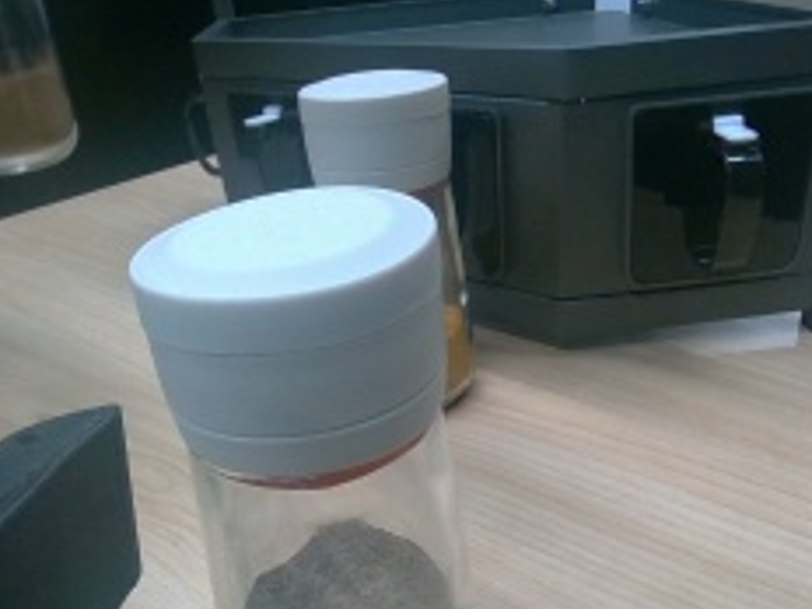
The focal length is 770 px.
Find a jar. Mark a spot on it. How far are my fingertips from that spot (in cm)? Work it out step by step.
Where the fingertips would meet: pixel (491, 424), depth ≈ 11.2 cm
Jar: pixel (288, 285), depth ≈ 12.9 cm
Ahead = object depth - fingertip depth = 12.9 - 11.2 = 1.7 cm
Right of the fingertips ≈ -3.3 cm
Down from the fingertips ≈ -2.3 cm
Distance = sqrt(ahead^2 + right^2 + down^2) = sqrt(1.7^2 + (-3.3)^2 + (-2.3)^2) = 4.4 cm
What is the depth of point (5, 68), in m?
0.384
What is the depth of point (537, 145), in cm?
34.5
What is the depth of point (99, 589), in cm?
8.8
